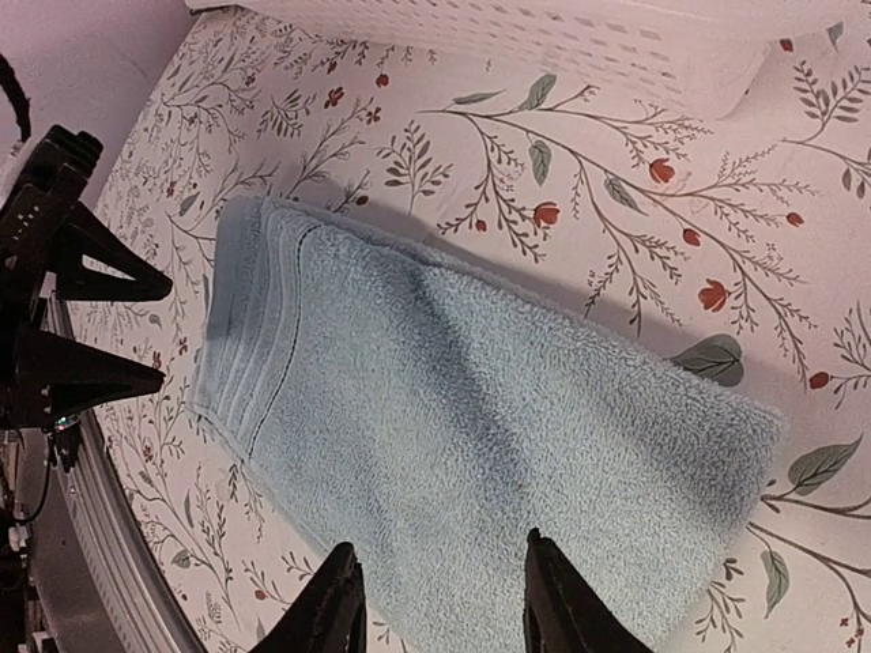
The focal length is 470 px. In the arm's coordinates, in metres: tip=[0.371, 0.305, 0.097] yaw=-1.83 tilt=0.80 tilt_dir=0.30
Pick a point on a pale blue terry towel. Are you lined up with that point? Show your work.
Pale blue terry towel: pixel (425, 414)
Going straight down, the gripper lands at: (542, 504)
Offset right in the image: about -0.046 m
Offset up in the image: about 0.035 m
Image right, in the arm's axes = (cos(yaw), sin(yaw)) = (cos(-1.83), sin(-1.83)) = (-0.256, -0.967)
Image up, in the arm's axes = (-sin(yaw), cos(yaw)) = (0.967, -0.256)
Move = offset right * image right + offset up * image up = -0.046 * (-0.256, -0.967) + 0.035 * (0.967, -0.256) = (0.046, 0.036) m
Goal = tip + move = (0.371, 0.305) + (0.046, 0.036) = (0.417, 0.341) m
Distance to move = sqrt(0.046^2 + 0.036^2) = 0.058 m
Lined up (within 0.02 m)? 0.058 >= 0.02, so no
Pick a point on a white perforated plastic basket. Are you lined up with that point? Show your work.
White perforated plastic basket: pixel (690, 55)
Going straight down, the gripper lands at: (542, 504)
Offset right in the image: about 0.074 m
Offset up in the image: about 0.135 m
Image right, in the arm's axes = (cos(yaw), sin(yaw)) = (cos(-1.83), sin(-1.83)) = (-0.256, -0.967)
Image up, in the arm's axes = (-sin(yaw), cos(yaw)) = (0.967, -0.256)
Move = offset right * image right + offset up * image up = 0.074 * (-0.256, -0.967) + 0.135 * (0.967, -0.256) = (0.112, -0.106) m
Goal = tip + move = (0.371, 0.305) + (0.112, -0.106) = (0.483, 0.199) m
Distance to move = sqrt(0.112^2 + (-0.106)^2) = 0.154 m
Lined up (within 0.02 m)? 0.154 >= 0.02, so no
